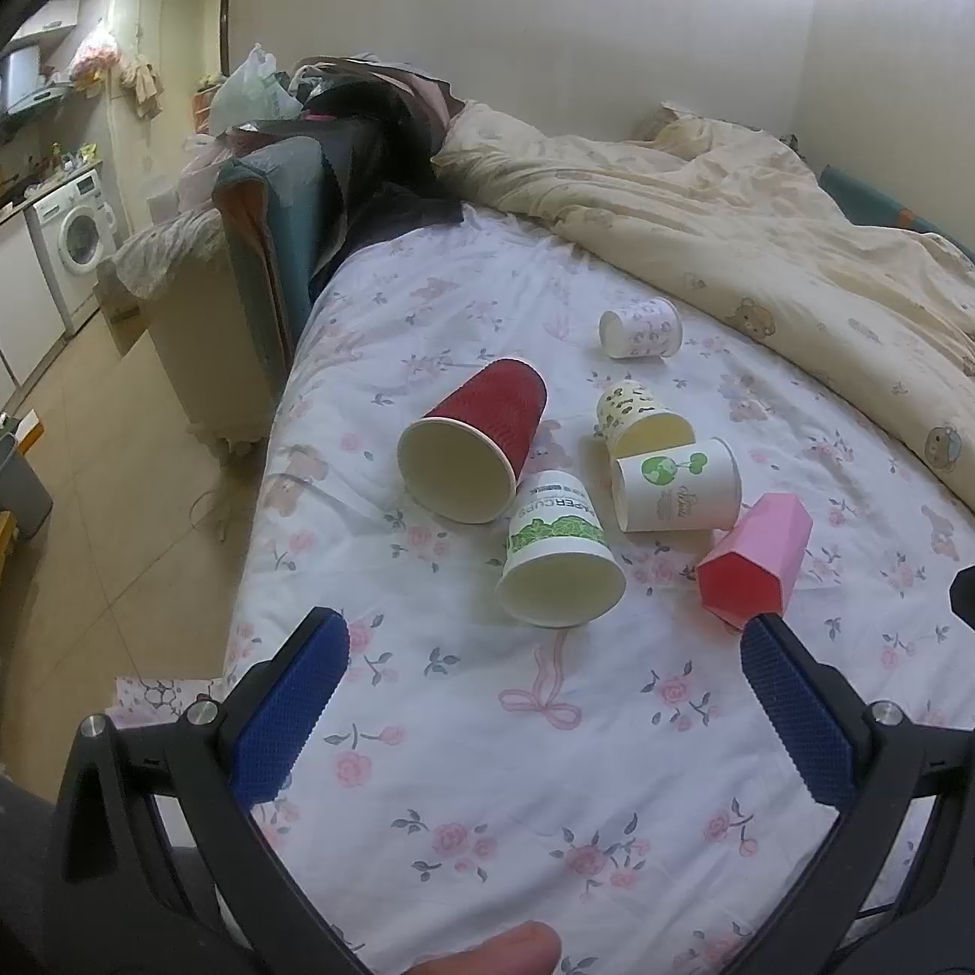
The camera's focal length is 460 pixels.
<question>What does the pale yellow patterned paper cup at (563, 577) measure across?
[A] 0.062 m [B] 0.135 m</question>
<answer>A</answer>
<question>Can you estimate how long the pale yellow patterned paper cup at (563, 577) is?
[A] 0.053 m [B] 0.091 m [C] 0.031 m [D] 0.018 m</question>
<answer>B</answer>
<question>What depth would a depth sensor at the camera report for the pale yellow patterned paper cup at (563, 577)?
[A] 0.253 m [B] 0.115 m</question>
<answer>A</answer>
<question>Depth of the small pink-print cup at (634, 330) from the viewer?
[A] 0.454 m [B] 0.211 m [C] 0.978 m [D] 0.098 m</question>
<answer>A</answer>
